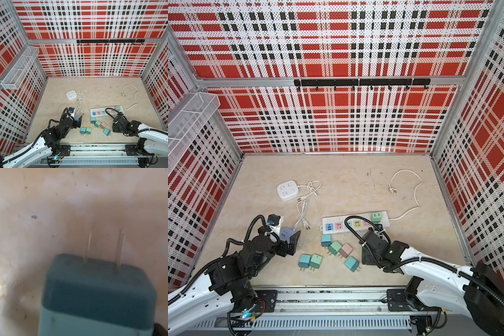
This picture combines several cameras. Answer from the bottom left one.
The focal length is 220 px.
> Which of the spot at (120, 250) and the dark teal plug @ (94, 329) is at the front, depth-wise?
dark teal plug @ (94, 329)
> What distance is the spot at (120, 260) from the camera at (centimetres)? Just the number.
10.8
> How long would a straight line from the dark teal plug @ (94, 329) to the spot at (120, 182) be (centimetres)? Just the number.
5.8
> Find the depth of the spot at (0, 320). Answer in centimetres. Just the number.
11.7
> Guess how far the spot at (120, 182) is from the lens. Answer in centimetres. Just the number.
9.9
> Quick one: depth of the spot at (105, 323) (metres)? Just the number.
0.084
